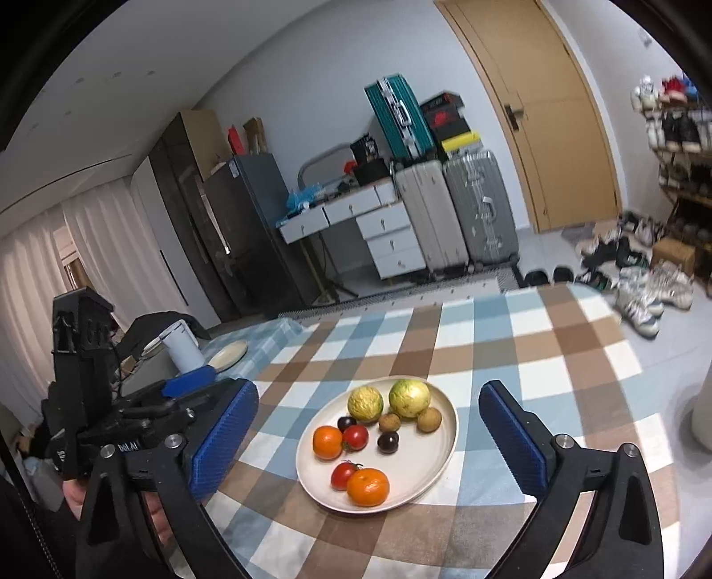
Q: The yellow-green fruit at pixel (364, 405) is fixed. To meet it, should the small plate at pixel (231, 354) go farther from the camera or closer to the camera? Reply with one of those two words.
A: closer
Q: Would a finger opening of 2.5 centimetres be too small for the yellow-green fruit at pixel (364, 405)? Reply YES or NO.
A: YES
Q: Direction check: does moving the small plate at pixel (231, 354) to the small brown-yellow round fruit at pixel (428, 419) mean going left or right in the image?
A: right
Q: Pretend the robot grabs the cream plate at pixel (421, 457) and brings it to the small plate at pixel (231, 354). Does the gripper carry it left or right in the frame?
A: left
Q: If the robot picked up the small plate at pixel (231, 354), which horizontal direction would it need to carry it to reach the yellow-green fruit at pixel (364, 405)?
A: right
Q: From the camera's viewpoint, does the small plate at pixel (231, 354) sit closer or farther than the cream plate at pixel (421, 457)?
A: farther
